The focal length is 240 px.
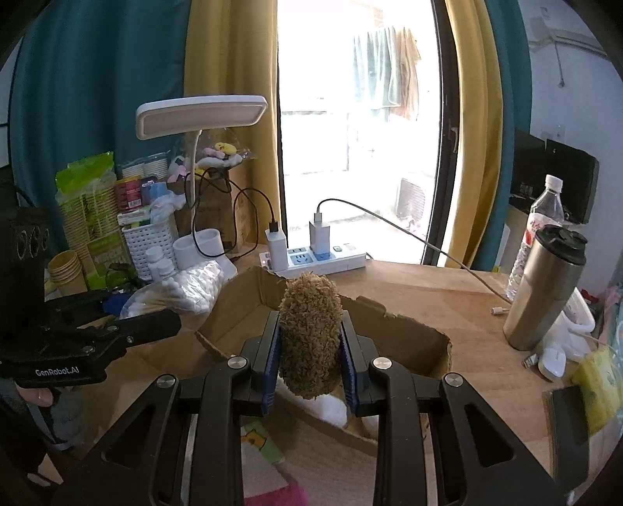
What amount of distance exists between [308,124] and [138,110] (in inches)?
71.34

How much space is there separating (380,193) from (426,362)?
174.5 cm

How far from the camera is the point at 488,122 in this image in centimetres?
60.4

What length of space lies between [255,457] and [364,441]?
11.2 cm

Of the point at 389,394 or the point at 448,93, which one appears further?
the point at 448,93

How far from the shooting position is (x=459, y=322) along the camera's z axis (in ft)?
0.969

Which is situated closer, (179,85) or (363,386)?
(363,386)

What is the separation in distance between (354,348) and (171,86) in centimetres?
71.7

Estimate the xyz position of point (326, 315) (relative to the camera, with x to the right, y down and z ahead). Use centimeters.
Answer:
(0.8, 2.6, 9.9)

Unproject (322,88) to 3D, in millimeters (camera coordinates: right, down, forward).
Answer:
(113, -1250, 1488)

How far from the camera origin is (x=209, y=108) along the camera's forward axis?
0.207m

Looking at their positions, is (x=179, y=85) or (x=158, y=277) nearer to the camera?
(x=158, y=277)

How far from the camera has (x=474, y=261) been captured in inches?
35.14

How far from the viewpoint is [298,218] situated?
2.142 meters

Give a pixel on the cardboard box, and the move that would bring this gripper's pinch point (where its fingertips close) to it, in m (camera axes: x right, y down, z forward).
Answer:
(409, 335), offset (0.105, 0.047, 0.095)

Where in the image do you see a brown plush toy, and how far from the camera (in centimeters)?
(310, 331), 9.6 centimeters

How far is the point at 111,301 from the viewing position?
152 mm

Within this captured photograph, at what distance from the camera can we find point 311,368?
0.095 m

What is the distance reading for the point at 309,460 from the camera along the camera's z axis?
16.1 cm
